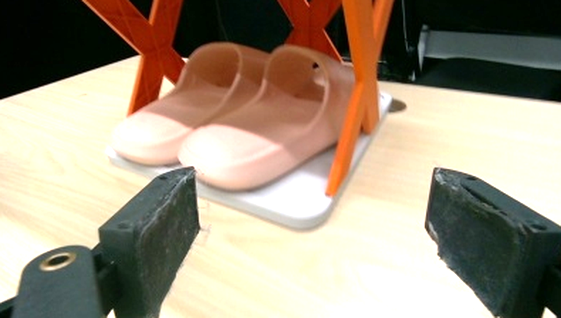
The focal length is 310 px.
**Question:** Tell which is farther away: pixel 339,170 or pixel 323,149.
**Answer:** pixel 323,149

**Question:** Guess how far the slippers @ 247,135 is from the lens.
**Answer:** 25.5 centimeters

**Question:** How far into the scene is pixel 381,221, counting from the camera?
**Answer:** 22.8 centimeters

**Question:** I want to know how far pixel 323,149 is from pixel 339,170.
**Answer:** 5.7 centimeters

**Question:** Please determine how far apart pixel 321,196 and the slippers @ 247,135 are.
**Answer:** 7.8 centimeters

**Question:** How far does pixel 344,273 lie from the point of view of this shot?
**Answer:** 19.2 centimeters

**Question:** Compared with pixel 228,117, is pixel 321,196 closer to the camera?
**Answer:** yep

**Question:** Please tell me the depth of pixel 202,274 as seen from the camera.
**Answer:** 19.8 centimeters

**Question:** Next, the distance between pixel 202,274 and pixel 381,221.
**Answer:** 13.2 centimeters

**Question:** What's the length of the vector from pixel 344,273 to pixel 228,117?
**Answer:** 17.2 centimeters

